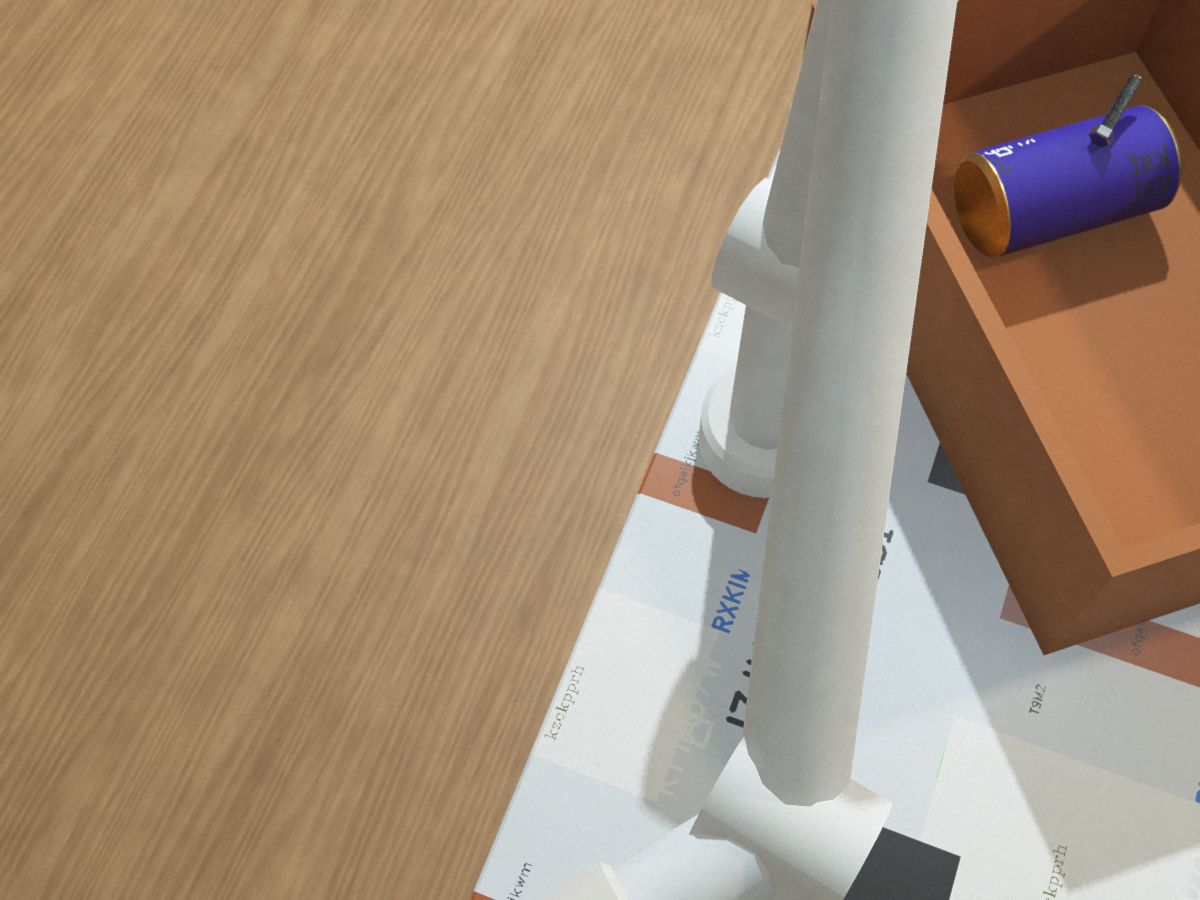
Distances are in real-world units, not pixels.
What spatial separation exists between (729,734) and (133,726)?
0.967 meters

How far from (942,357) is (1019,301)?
113 millimetres

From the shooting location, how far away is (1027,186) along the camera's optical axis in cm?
83.3

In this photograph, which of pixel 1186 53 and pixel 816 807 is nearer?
pixel 816 807

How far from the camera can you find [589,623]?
30.89 inches

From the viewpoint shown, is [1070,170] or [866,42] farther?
[1070,170]

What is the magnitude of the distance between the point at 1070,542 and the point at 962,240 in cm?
26.3

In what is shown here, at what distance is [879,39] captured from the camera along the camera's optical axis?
492 mm

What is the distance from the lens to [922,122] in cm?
49.9

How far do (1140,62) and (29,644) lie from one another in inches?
49.86

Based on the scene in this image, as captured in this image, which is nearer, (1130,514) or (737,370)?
(737,370)

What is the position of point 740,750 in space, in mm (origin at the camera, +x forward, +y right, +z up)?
(555, 56, -119)

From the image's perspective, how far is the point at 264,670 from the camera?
154.5cm

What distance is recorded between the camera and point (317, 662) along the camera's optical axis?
5.082 ft

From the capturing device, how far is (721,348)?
0.862 metres

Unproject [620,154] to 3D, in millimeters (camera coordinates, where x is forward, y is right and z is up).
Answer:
(1853, 27, 390)

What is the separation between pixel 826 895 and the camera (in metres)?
0.537

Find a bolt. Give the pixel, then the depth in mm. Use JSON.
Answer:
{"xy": [1108, 124], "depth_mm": 835}
